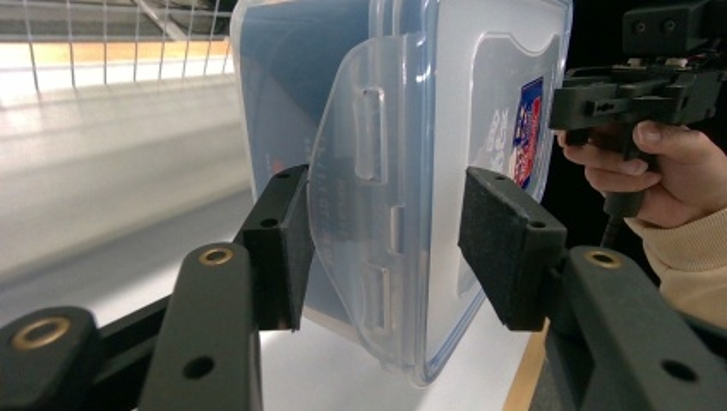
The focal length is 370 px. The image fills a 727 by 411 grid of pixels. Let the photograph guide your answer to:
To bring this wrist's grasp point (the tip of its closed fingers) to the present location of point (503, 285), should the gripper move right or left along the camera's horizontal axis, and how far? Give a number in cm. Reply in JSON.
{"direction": "right", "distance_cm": 2.3}

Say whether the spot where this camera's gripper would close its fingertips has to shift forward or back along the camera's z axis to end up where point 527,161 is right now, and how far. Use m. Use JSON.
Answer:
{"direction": "forward", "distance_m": 0.116}

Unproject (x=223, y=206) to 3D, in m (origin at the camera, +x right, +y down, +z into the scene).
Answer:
(-0.125, 0.000, 0.332)

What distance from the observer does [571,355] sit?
6.9cm

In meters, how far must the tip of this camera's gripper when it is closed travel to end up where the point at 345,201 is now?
0.016

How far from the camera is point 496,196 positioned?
91mm

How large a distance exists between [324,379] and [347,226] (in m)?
0.201

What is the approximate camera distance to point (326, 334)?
0.983 ft

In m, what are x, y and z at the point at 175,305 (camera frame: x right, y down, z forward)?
(-0.031, 0.016, 0.061)

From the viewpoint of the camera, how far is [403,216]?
10.4 cm

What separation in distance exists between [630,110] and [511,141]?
8.9cm

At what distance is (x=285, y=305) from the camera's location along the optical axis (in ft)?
0.274

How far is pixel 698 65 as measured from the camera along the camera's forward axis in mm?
240

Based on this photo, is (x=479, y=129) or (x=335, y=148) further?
(x=479, y=129)

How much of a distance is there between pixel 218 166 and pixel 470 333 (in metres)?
0.301

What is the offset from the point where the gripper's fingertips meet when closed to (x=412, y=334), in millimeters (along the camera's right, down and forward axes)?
(6, 40, 9)

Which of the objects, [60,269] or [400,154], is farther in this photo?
[60,269]

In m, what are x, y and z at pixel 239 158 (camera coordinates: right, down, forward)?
(-0.127, -0.049, 0.379)

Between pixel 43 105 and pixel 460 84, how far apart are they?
358mm

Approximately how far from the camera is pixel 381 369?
0.994 ft

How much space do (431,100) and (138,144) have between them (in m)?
0.319

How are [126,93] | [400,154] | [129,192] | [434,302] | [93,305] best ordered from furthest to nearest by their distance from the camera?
[126,93] → [129,192] → [93,305] → [434,302] → [400,154]

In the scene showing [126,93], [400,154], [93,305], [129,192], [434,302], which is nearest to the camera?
[400,154]

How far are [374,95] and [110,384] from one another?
8.1 cm

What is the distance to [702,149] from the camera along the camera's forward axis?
0.245 metres

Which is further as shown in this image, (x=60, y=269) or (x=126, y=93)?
(x=126, y=93)

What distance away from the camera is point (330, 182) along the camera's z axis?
0.114 metres
